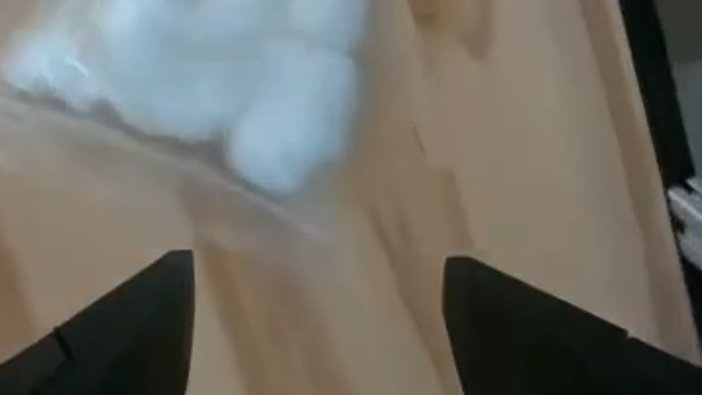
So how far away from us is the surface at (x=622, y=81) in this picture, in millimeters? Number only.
265

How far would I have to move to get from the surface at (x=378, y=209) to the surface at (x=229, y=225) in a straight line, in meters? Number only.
0.050

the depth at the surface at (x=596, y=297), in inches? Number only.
10.1

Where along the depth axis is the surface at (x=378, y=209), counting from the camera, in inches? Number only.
8.0

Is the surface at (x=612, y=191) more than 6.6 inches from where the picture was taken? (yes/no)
yes

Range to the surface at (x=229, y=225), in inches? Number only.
7.0

